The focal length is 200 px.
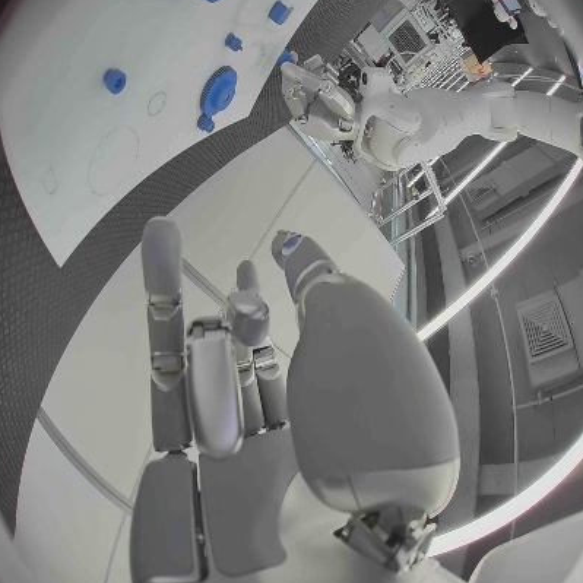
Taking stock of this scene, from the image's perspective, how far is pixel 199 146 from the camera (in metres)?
0.316

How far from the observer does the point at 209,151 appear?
366 millimetres

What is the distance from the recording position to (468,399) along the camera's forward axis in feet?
4.999

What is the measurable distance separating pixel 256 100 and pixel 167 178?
9.26 inches

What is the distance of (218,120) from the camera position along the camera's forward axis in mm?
297

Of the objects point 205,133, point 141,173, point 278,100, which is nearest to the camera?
point 141,173

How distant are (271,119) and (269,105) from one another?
9.7 centimetres

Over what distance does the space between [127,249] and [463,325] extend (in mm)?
3063

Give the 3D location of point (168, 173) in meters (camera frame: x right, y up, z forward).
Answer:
(-0.208, 0.164, 0.280)

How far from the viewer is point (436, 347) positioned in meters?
2.198

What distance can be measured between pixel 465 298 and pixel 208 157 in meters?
2.105

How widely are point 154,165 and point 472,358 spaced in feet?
9.377

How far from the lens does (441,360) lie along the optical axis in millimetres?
2056

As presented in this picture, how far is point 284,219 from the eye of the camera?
1.512m

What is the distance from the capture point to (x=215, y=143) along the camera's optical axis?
366mm

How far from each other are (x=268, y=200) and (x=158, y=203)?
1.202m

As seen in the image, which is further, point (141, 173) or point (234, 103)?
point (234, 103)

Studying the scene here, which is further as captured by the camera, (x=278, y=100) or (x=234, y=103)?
(x=278, y=100)

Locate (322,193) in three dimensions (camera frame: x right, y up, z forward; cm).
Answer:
(23.6, 61.8, 148.4)

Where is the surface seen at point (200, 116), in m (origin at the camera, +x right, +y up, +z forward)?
(-0.136, 0.212, 0.238)

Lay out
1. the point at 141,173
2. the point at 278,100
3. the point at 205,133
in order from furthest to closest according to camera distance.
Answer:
1. the point at 278,100
2. the point at 205,133
3. the point at 141,173

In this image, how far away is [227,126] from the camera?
1.144 ft
